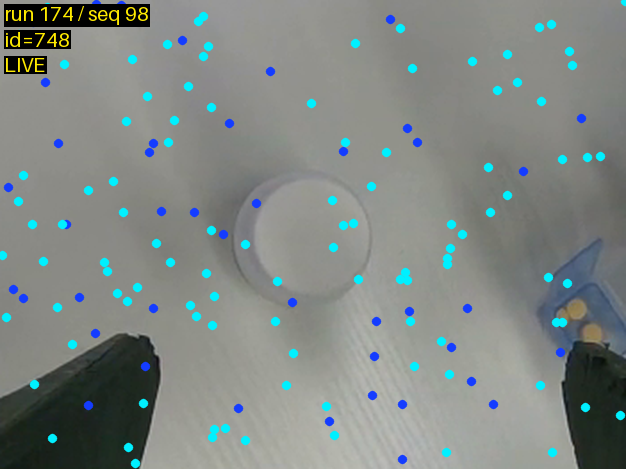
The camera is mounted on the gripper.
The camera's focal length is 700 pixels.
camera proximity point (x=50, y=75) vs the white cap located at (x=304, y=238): white cap located at (x=304, y=238)
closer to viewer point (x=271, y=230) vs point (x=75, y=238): point (x=271, y=230)
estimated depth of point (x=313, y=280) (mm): 230
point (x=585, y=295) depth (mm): 333
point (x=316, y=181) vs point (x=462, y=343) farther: point (x=462, y=343)
